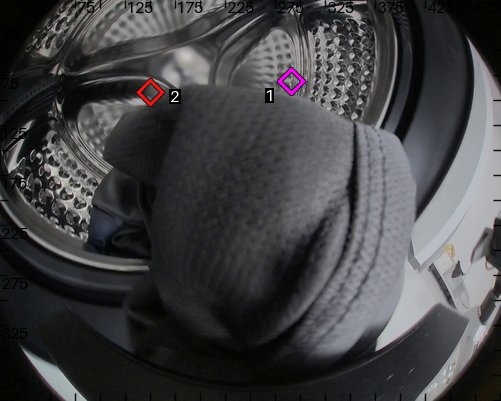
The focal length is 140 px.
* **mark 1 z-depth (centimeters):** 23.3
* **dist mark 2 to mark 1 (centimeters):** 27.5
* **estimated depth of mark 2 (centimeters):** 14.1
